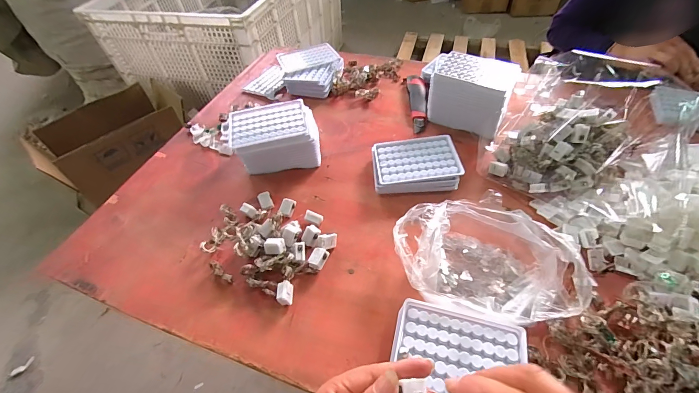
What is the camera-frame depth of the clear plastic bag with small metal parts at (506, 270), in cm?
40.4
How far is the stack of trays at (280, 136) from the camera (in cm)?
56.5
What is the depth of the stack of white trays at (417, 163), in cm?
53.3
